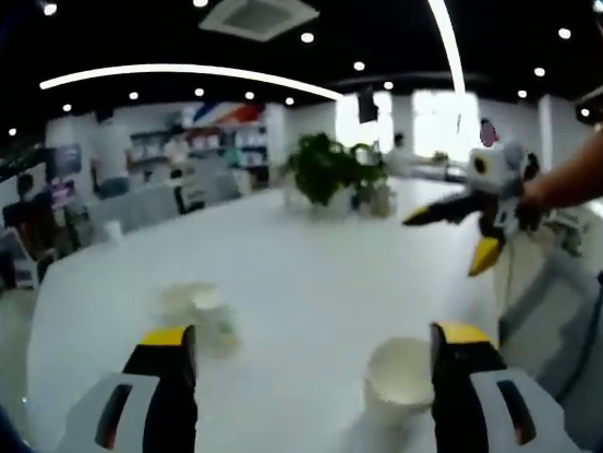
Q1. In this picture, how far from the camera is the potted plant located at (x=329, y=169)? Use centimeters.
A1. 74.3

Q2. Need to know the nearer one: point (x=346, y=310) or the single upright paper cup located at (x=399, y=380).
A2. single upright paper cup located at (x=399, y=380)

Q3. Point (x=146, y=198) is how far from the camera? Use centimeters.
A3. 89.3

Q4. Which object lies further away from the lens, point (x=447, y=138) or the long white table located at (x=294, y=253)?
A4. point (x=447, y=138)

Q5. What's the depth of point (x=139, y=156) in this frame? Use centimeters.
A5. 371.3

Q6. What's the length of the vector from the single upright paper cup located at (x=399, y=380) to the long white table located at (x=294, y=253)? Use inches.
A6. 17.9

